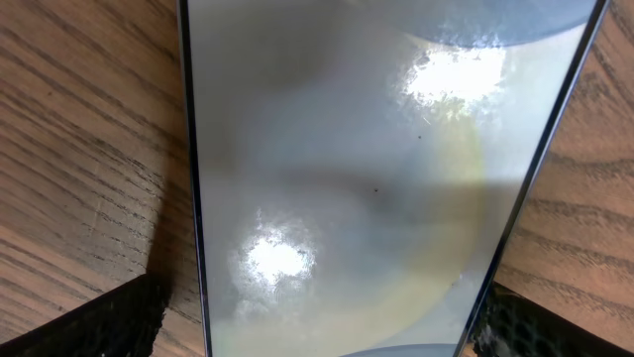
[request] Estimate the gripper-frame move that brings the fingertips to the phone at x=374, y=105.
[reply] Right: 1.4 cm, then up: 5.5 cm, then forward: 0.3 cm.
